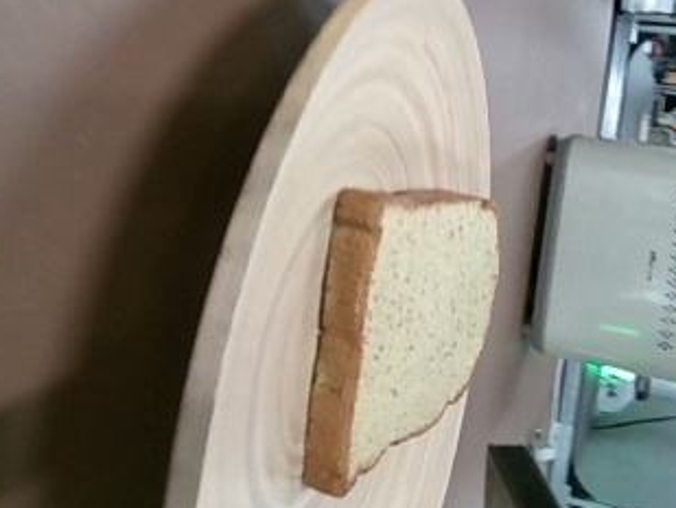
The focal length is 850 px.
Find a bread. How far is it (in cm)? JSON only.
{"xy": [412, 257], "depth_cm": 31.4}
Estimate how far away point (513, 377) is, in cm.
93.5
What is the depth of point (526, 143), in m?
0.813
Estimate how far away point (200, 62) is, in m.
0.248
